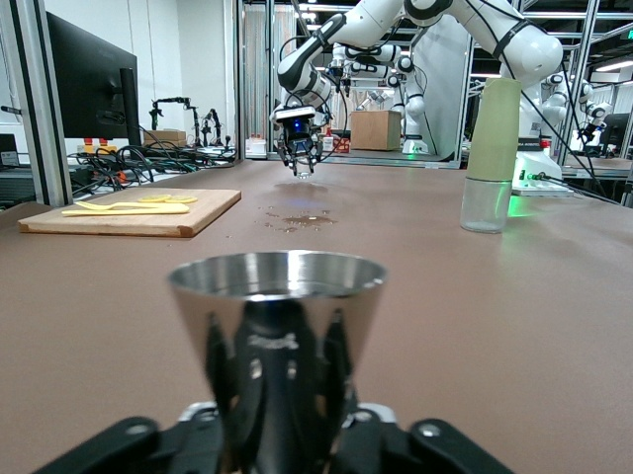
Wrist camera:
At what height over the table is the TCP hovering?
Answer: 4.3 centimetres
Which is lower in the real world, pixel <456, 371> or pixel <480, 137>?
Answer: pixel <456, 371>
